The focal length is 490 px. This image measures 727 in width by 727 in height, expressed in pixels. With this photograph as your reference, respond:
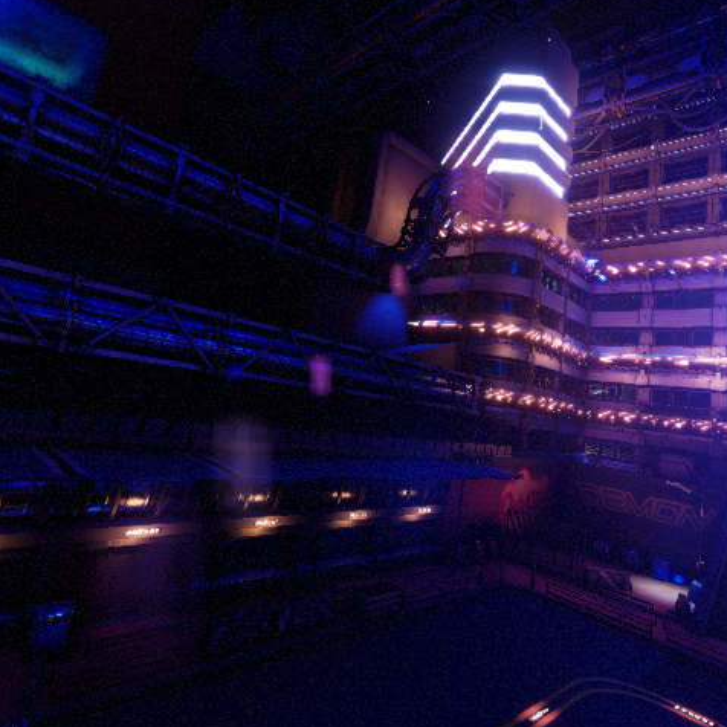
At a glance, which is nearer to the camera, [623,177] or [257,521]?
[257,521]

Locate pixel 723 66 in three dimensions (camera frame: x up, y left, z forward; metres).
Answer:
(25.27, -30.52, 39.23)

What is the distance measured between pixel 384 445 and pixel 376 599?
288 inches

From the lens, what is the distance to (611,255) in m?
43.1

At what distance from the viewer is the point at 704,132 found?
44116 mm

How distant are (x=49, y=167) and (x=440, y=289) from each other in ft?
90.5

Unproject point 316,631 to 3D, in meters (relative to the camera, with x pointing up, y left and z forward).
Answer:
(-9.46, 1.66, 18.40)

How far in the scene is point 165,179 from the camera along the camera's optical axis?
756 inches

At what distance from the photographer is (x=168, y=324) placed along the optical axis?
16.9 metres

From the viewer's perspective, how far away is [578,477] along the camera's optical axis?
37.7 metres

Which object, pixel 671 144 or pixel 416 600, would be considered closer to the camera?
pixel 416 600

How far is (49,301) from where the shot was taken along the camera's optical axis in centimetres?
1442

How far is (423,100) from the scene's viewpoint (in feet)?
178

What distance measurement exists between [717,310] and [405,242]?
24.4 metres

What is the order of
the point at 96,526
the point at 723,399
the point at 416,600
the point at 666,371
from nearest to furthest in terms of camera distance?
the point at 96,526 < the point at 416,600 < the point at 723,399 < the point at 666,371

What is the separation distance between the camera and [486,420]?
32.0 metres

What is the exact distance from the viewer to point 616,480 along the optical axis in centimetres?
3575

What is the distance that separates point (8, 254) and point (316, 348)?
15.6 meters

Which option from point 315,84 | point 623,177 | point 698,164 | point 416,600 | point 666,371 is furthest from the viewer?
point 623,177

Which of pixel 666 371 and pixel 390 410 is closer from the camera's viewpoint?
pixel 390 410

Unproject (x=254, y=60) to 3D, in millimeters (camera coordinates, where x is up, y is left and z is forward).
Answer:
(23245, 8354, 35426)

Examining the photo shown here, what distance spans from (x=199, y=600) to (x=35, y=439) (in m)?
8.42

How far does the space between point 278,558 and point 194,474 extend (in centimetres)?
979
